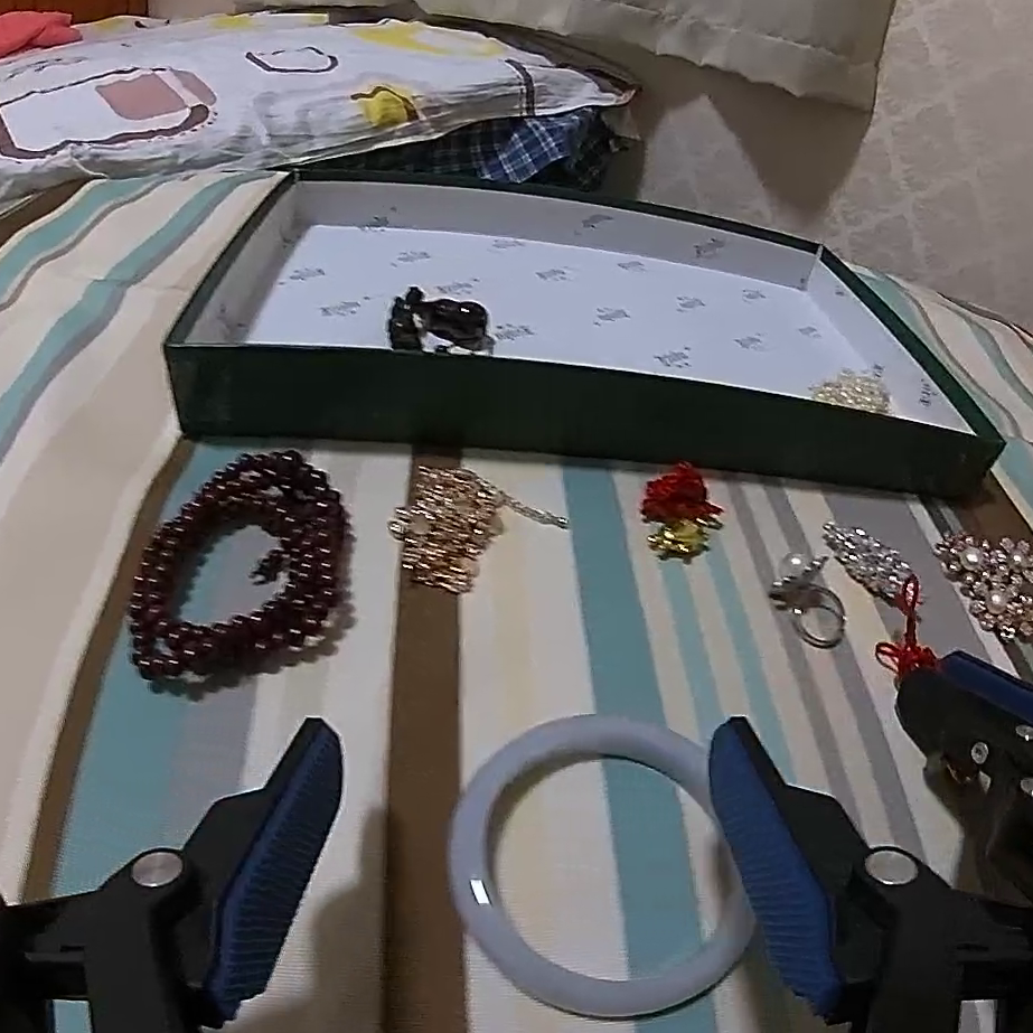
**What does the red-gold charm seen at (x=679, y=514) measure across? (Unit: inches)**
1.0 inches

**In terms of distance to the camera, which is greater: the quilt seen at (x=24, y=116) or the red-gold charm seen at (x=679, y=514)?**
the quilt

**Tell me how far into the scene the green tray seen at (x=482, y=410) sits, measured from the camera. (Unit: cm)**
21.8 centimetres

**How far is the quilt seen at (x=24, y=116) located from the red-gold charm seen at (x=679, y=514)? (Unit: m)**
0.760 metres

